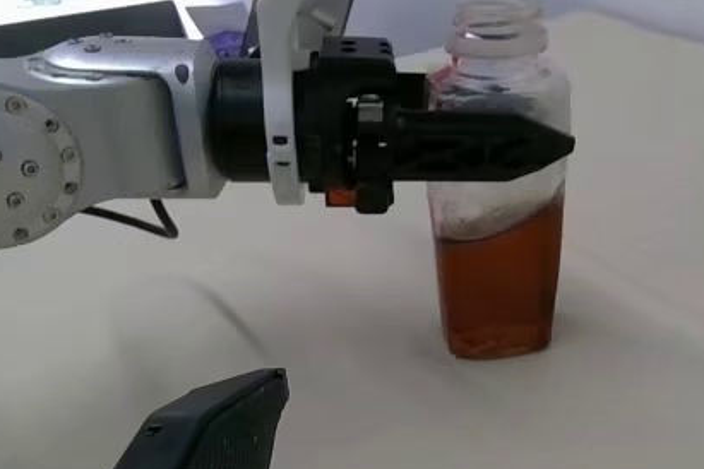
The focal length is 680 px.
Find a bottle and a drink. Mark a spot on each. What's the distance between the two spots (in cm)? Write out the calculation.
Bottle: at (495, 231), depth ~ 28.8 cm
Drink: at (499, 279), depth ~ 30.5 cm
Difference in the image plane ~ 1.9 cm
Depth difference = 30.5 - 28.8 = 1.7 cm
Straight-line distance = sqrt(difference in the image plane**2 + depth difference**2) = sqrt(1.9**2 + 1.7**2) = 2.5 cm
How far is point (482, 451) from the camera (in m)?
0.284
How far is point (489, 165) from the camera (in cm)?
25.6
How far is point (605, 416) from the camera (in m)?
0.295
